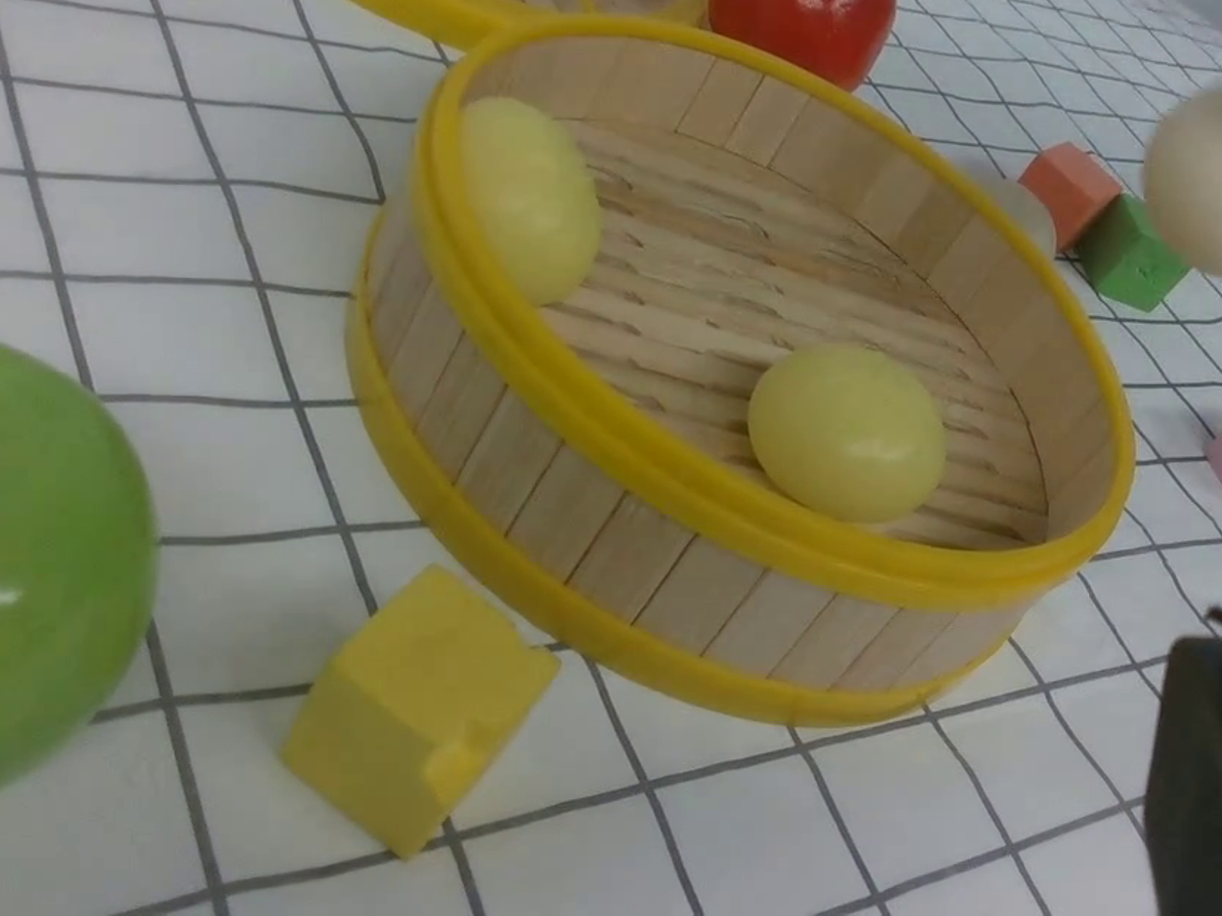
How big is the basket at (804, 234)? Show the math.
Real span ≈ 18.4 cm
Opposite edges: (412, 177), (1047, 589)
Span in the image = sqrt((1047 - 412)^2 + (589 - 177)^2) = 757 px
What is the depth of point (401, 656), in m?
0.252
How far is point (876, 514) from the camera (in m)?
0.343
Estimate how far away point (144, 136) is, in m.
0.362
